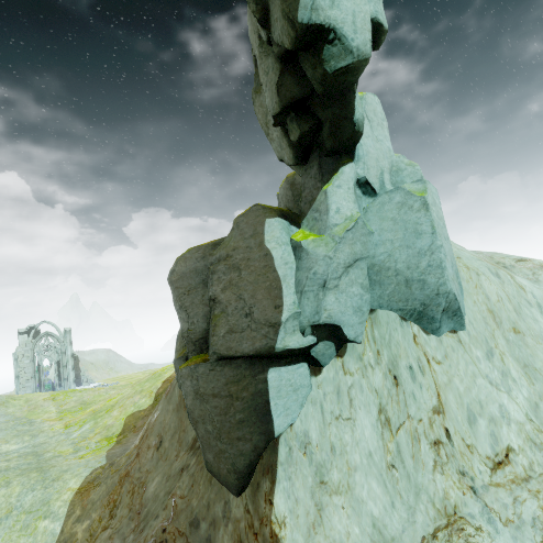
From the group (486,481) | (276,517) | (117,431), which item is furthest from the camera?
(117,431)

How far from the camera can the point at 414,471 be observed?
12.2 meters

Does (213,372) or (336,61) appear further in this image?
(213,372)

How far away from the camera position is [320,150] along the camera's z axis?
14.9m

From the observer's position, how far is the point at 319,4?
35.1 feet

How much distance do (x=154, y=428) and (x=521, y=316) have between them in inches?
721

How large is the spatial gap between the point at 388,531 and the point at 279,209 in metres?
12.8

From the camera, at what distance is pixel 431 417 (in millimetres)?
12536

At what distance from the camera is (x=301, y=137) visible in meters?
14.5

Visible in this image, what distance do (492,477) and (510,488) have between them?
547 millimetres

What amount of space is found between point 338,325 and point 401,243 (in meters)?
4.21

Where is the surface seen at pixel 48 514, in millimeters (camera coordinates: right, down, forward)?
(-10407, 11480, 18108)

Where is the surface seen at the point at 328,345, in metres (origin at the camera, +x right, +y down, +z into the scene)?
(2.41, 3.09, 14.65)

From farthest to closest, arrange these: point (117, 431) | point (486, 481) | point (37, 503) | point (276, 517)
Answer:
1. point (117, 431)
2. point (37, 503)
3. point (276, 517)
4. point (486, 481)

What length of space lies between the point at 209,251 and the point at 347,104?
8.59 m

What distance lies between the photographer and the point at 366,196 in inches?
595

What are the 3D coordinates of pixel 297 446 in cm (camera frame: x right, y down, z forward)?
(107, 691, 1409)

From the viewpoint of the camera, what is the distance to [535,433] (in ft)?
38.8

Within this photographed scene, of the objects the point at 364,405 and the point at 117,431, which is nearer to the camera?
the point at 364,405

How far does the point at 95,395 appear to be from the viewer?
36.4m

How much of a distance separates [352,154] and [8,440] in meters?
31.2

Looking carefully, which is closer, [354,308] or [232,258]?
[354,308]

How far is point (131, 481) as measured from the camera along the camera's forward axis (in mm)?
17605
